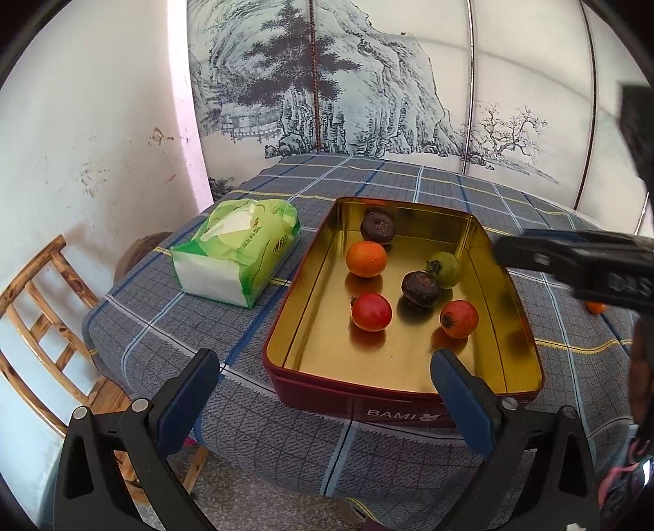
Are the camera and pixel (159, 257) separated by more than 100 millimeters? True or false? true
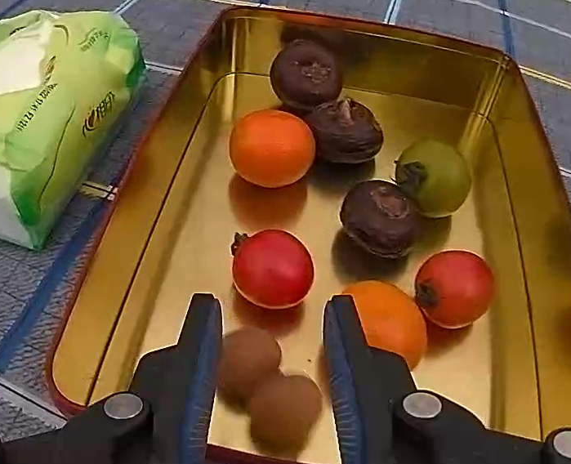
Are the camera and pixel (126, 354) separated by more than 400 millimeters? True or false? false
